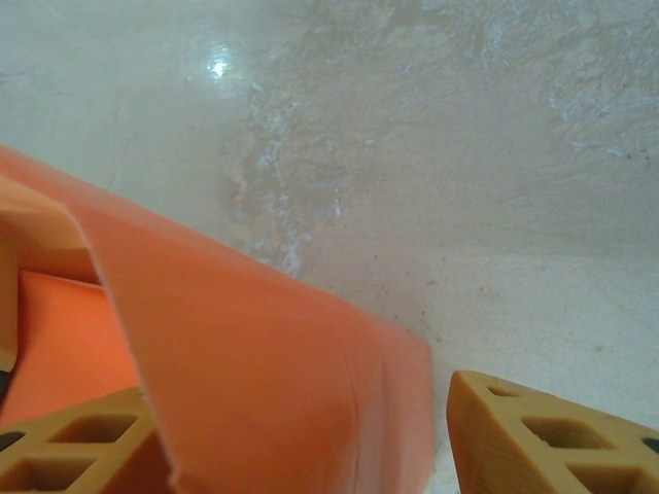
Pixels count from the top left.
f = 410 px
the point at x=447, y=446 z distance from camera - 211mm.
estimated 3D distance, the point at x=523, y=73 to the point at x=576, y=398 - 178mm.
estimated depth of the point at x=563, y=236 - 211mm.
